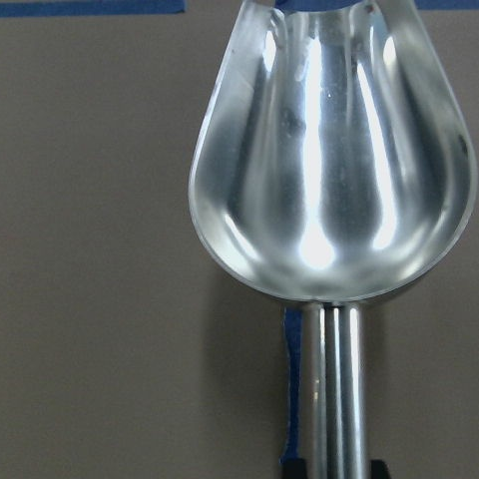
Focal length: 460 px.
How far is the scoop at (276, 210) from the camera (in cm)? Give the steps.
Physical size: about 9.8 cm
Endpoints: (189, 183), (437, 262)
Apparent size = sqrt((437 - 189)^2 + (262 - 183)^2) = 260 px
Depth = focal length * physical size / apparent size = 460 * 9.8 / 260 = 17.3 cm
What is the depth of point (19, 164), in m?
0.270
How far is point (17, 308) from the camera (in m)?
0.260
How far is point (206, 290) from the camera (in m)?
0.255
